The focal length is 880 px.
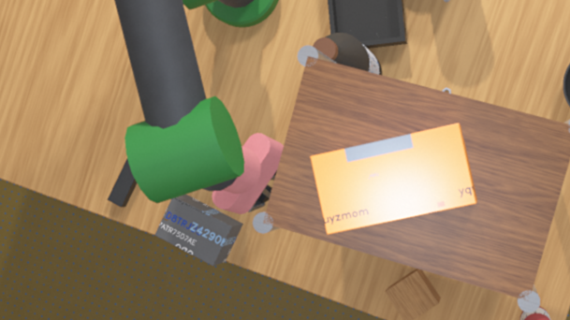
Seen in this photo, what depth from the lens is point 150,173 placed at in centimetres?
97.6

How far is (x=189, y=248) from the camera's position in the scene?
1381 millimetres

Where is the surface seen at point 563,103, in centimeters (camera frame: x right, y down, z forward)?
(42.3, -8.6, 132.0)

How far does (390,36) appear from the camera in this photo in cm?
137.7

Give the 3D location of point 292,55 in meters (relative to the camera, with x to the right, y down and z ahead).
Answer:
(0.012, -0.167, 1.415)

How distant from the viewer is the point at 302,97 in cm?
83.6

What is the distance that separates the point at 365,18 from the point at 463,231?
0.653m

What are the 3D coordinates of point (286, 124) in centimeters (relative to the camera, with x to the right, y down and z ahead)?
(0.3, -5.6, 141.7)

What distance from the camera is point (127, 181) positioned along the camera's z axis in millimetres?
1455

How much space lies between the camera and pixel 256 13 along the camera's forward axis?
1.393 meters

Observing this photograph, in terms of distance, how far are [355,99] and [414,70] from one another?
0.570 metres

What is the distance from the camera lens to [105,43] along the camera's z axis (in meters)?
1.487

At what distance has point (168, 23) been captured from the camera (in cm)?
97.1

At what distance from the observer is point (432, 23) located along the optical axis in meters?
1.366

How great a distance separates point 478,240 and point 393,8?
65.6 centimetres
